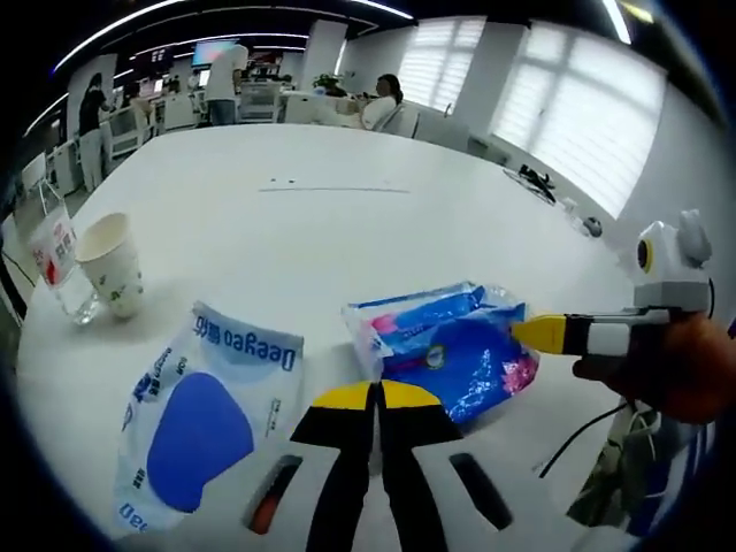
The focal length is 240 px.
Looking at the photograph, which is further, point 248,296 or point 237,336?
point 248,296

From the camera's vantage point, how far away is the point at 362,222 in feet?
1.130

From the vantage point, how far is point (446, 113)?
9.048ft

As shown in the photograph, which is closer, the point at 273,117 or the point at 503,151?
the point at 503,151

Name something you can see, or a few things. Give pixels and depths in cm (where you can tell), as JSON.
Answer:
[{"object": "blue tissue pack", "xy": [451, 349], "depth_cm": 14.8}, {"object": "black cable", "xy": [573, 436]}, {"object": "clear bottle", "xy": [53, 259]}, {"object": "white table", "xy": [345, 219], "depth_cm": 34.0}, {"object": "flat white-and-blue pouch", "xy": [198, 419], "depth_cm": 10.8}, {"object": "paper cup", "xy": [112, 262]}]

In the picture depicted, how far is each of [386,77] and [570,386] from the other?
99.28 inches

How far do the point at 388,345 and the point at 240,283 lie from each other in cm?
16.5

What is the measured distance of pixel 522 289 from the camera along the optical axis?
0.335 metres

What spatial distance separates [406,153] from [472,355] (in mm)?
741

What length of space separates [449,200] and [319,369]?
45.7 cm

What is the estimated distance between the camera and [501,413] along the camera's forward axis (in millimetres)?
178

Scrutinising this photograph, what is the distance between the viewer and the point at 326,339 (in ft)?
0.650

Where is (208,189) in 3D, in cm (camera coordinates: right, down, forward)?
(-28.0, -14.2, 31.8)

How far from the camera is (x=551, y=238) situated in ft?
1.909

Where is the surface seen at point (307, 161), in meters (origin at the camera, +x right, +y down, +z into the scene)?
(-0.149, -0.245, 0.476)

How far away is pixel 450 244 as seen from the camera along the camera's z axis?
366 mm

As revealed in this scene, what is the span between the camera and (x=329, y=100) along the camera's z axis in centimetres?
246.7

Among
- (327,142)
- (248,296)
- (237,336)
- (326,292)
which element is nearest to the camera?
(237,336)
